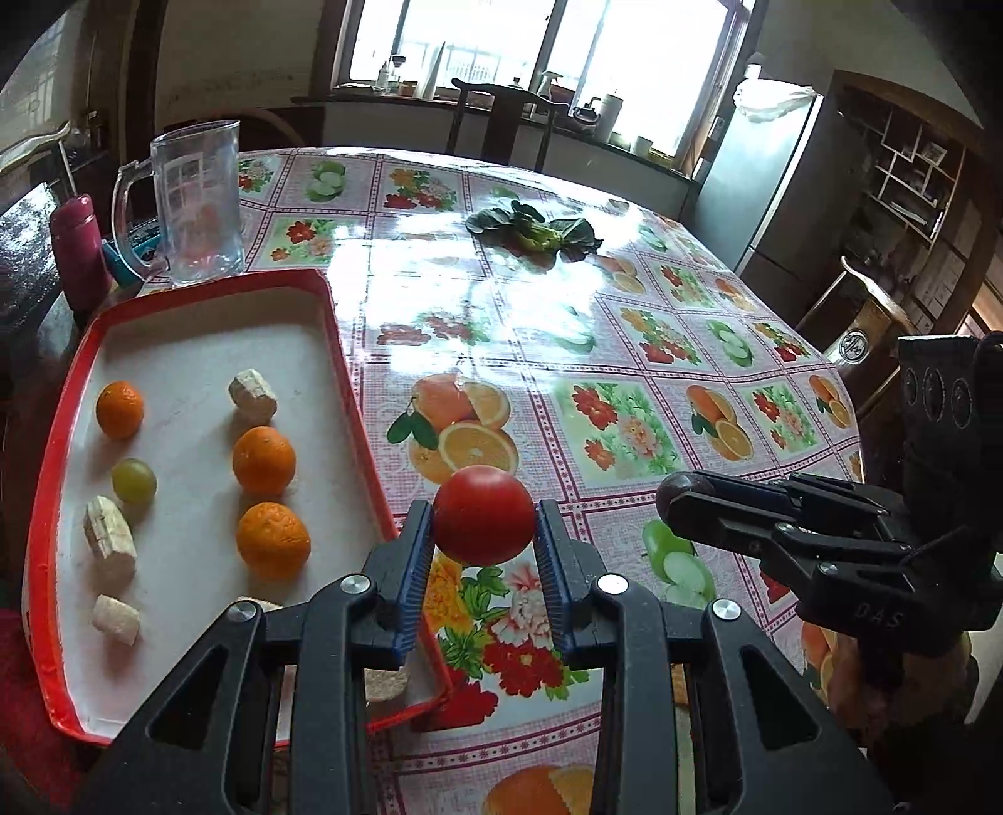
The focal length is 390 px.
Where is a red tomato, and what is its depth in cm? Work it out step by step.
Pixel: (484, 522)
Edge pixels: (433, 515), (535, 515)
Size in pixels = 535 - 433 = 102 px
Physical size ≈ 3.0 cm
Depth = focal length × physical size / size in pixels = 390 × 3.0 / 102 = 11.5 cm
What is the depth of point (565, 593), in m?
0.079
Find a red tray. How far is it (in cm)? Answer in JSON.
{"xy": [303, 360], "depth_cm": 24.6}
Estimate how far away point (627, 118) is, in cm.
134.3
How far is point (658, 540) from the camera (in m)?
0.218
